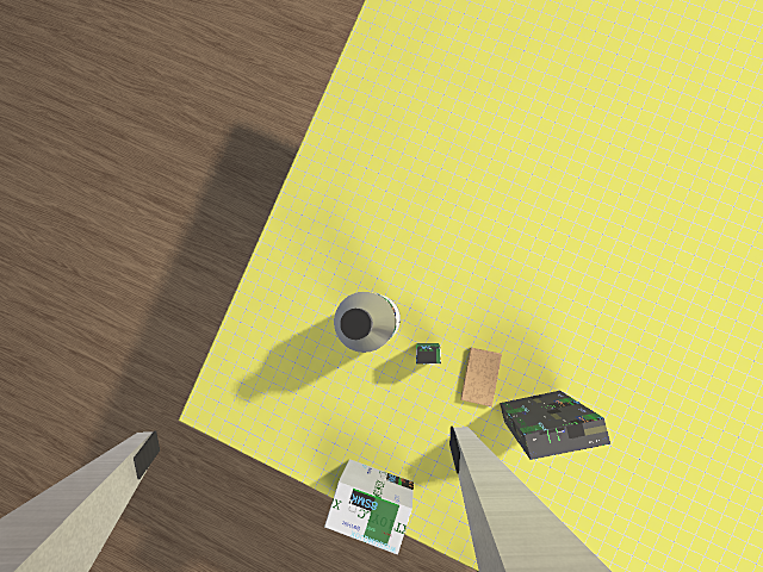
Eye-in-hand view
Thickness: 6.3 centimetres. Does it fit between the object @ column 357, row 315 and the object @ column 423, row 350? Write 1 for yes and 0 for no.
0
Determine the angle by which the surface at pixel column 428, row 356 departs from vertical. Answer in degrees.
~89 degrees
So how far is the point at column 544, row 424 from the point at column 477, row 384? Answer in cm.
~13.0 centimetres
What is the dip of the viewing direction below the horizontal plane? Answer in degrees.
~84 degrees
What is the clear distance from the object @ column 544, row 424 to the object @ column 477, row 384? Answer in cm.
~1.0 centimetres
